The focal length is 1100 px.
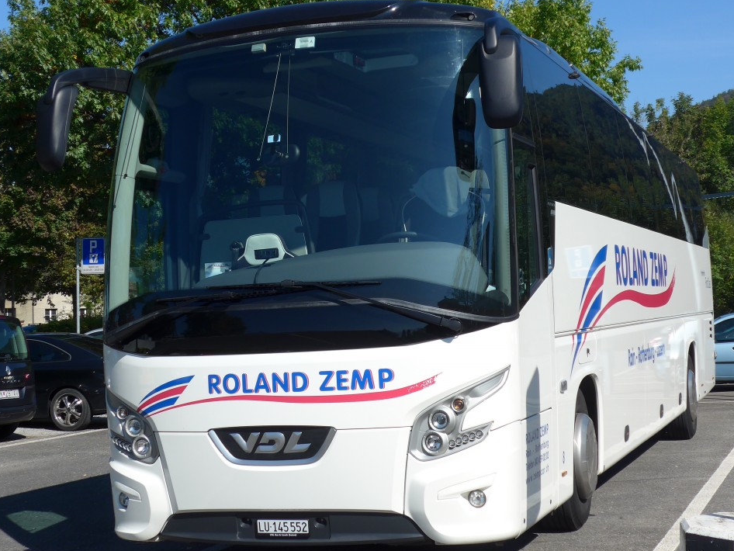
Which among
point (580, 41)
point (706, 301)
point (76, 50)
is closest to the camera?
point (706, 301)

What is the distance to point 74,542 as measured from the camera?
25.7ft

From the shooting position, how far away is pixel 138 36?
2297cm

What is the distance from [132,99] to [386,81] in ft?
5.52

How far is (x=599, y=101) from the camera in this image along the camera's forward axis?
1004cm

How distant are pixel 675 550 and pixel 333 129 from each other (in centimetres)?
343

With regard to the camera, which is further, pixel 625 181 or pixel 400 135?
pixel 625 181

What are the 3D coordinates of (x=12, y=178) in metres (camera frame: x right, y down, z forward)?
(-8.07, -2.20, 24.91)

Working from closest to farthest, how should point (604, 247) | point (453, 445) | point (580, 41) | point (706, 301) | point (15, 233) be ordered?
point (453, 445) → point (604, 247) → point (706, 301) → point (580, 41) → point (15, 233)

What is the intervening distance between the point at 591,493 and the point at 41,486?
5.58 meters

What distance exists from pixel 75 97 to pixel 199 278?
1.48 metres

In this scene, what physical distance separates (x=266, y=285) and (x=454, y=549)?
246 cm

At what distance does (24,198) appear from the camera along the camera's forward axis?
42960 mm

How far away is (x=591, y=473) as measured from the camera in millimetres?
7878

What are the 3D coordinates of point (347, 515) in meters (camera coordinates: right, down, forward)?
(-0.10, 1.26, 5.79)

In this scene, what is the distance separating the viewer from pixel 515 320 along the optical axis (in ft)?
19.8

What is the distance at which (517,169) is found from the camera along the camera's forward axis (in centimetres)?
646

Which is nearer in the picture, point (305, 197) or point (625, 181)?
point (305, 197)

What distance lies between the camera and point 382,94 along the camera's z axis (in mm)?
6256

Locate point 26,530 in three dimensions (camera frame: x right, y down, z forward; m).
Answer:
(-2.59, 1.94, 8.38)

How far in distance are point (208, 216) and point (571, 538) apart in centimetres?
334

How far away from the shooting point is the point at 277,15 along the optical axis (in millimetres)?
6572

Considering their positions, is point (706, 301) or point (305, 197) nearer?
point (305, 197)
